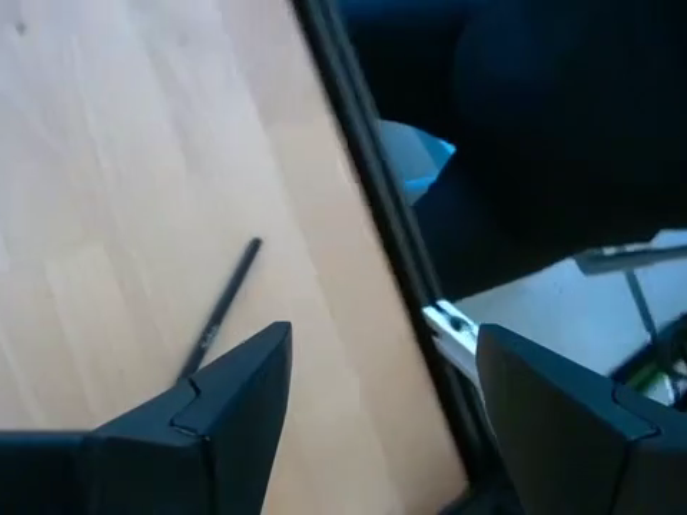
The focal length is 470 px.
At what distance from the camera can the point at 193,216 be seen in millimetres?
224

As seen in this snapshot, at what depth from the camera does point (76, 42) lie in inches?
8.41

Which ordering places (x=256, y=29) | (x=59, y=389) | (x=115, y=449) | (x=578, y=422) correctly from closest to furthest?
1. (x=115, y=449)
2. (x=578, y=422)
3. (x=59, y=389)
4. (x=256, y=29)

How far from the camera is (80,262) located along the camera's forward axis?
19.6 cm

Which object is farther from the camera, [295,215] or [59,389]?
[295,215]

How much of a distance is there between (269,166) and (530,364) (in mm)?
196

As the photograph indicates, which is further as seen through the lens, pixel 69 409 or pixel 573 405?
pixel 69 409

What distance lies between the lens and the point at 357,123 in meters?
0.282

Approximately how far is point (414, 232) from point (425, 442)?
0.124 m

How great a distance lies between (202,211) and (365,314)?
10.4 cm

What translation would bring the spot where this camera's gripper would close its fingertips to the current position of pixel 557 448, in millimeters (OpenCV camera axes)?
(25, 10, -37)

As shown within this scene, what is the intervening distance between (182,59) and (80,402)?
171 mm

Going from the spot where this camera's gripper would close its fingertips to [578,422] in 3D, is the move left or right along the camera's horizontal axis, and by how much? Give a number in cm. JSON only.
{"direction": "right", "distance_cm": 2.5}

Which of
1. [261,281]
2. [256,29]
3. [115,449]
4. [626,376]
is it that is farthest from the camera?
[626,376]

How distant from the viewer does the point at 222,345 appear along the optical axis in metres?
0.218

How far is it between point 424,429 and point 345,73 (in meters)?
0.218

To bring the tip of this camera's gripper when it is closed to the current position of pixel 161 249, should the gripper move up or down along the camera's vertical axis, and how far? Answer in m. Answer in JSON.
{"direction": "up", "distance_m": 0.024}

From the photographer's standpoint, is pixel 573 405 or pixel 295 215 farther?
pixel 295 215

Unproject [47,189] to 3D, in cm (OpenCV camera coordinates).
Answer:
(-12.6, -2.9, 19.5)

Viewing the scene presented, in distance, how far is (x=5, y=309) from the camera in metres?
0.180

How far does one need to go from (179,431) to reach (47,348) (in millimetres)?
160

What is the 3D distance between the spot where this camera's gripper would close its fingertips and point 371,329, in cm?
15.3

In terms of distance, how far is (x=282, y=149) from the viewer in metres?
0.257

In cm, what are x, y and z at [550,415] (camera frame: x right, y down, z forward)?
(3.4, 2.6, 7.5)

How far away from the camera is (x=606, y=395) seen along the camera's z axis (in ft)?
0.228

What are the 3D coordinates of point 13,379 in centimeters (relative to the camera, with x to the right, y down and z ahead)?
(-12.8, 4.7, 17.6)

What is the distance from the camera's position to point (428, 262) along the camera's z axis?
289mm
